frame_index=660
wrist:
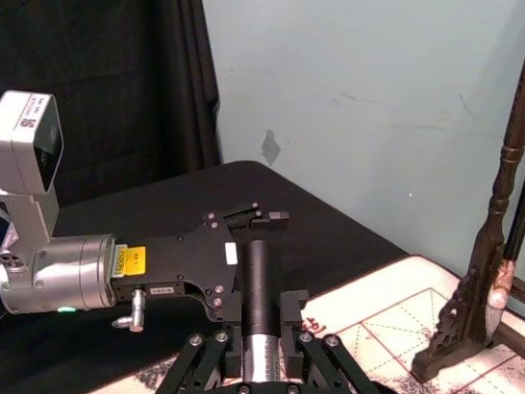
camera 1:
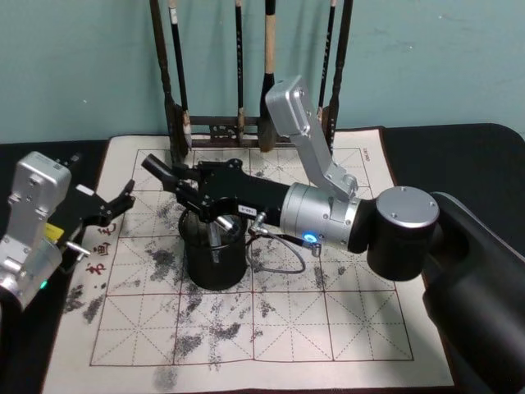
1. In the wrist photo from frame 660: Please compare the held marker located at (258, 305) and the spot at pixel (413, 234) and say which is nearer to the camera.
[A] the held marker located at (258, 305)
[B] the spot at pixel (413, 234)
[A]
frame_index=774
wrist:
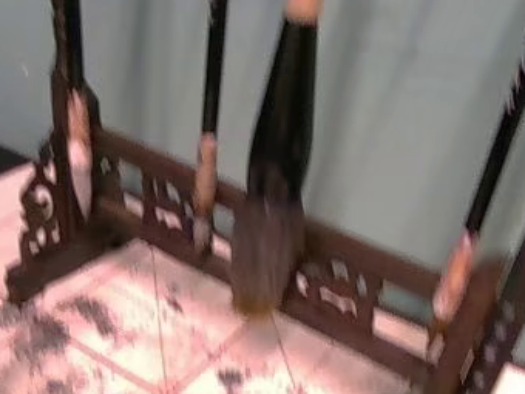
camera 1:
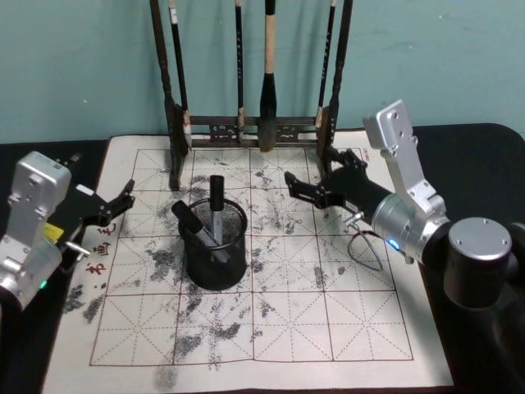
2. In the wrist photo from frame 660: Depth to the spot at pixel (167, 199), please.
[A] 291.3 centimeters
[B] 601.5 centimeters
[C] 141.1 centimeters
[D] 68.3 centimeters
[D]
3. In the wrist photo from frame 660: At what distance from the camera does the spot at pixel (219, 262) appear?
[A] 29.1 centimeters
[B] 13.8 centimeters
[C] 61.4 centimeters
[A]
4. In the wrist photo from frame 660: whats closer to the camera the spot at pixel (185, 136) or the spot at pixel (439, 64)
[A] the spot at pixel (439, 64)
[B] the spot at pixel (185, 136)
[A]
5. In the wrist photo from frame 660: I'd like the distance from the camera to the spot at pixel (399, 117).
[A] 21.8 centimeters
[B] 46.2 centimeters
[B]
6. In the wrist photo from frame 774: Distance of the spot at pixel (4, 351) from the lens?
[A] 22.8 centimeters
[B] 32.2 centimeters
[B]
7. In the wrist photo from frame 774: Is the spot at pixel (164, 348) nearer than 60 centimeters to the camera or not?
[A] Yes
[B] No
[A]
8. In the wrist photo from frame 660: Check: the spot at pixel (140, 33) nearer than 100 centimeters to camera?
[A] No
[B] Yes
[B]
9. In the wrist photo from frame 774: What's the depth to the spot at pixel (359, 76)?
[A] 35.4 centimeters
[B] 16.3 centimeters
[A]
